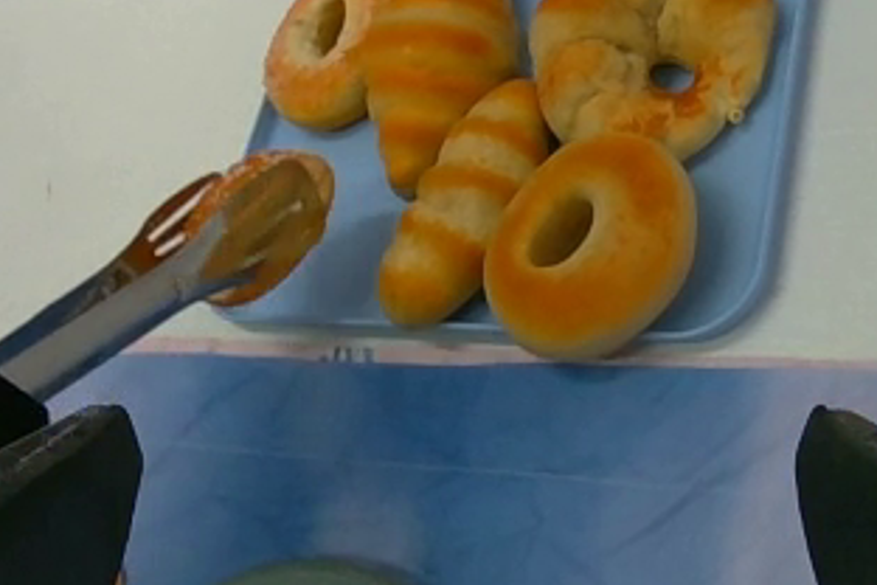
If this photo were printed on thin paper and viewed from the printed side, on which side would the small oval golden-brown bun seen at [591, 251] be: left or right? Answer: right
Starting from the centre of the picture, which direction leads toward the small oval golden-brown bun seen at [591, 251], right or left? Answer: right
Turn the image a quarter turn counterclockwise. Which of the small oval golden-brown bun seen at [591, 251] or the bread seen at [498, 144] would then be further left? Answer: the bread
